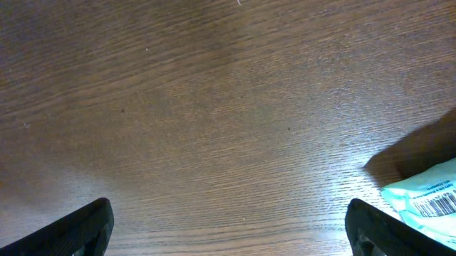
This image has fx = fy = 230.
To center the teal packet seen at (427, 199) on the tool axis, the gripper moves 5.4 inches right and 1.5 inches down.
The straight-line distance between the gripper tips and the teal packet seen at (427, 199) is 5.9 inches.
